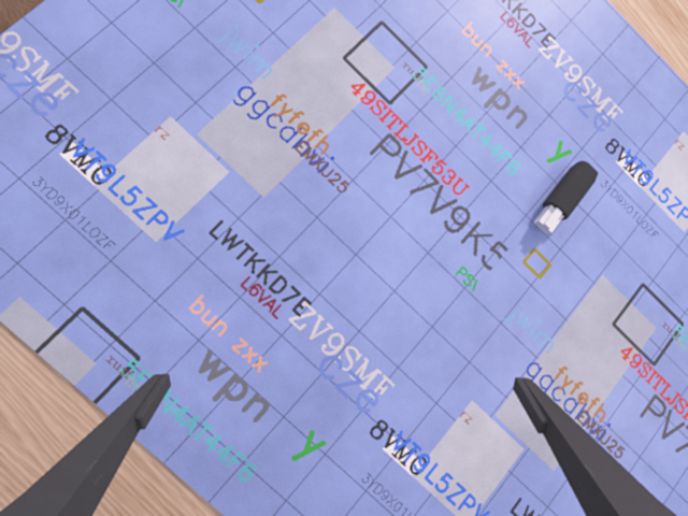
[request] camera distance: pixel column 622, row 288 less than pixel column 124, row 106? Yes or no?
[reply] No
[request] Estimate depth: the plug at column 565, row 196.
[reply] 0.275 m
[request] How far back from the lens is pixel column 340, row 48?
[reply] 0.272 m
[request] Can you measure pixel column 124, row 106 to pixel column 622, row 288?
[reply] 0.350 m
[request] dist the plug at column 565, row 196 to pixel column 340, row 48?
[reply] 0.179 m
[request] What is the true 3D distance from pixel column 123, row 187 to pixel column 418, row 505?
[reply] 0.263 m
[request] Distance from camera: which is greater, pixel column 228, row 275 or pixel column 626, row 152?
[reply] Pixel column 626, row 152
